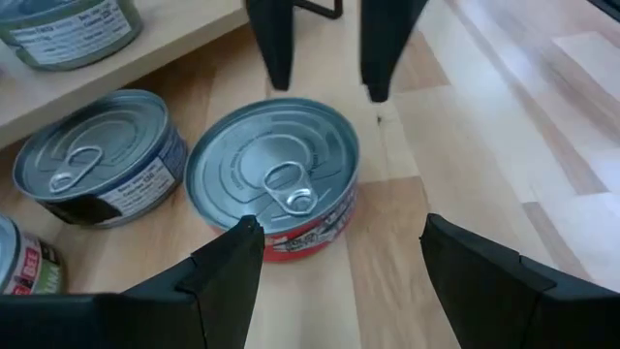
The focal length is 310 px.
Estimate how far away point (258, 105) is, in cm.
17.4
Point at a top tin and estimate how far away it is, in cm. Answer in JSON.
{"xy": [89, 149], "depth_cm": 17.9}
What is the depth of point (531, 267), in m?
0.067
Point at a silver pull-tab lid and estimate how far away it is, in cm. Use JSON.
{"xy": [295, 197], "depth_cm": 13.6}
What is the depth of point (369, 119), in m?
0.208
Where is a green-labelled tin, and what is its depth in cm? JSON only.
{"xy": [61, 34], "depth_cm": 18.6}
